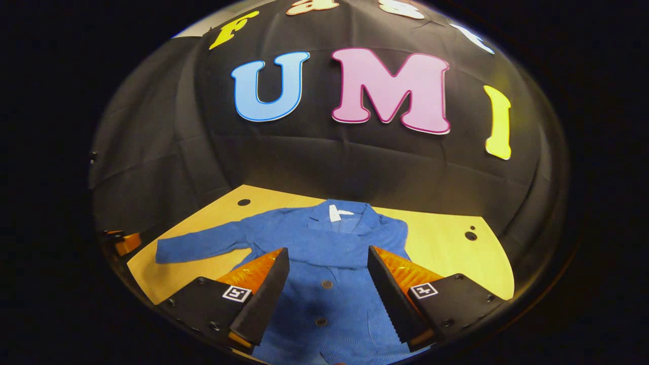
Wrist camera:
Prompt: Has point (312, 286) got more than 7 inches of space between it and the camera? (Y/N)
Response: Y.

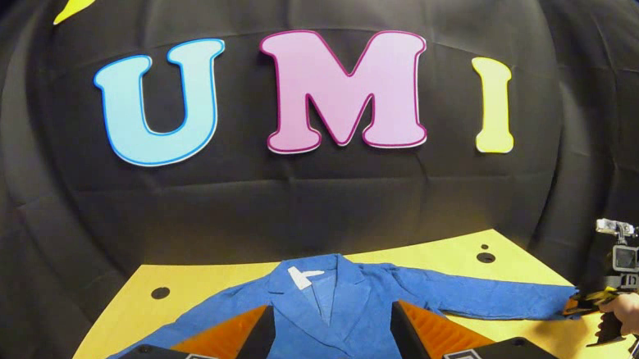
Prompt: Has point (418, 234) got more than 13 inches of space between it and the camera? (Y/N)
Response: Y.

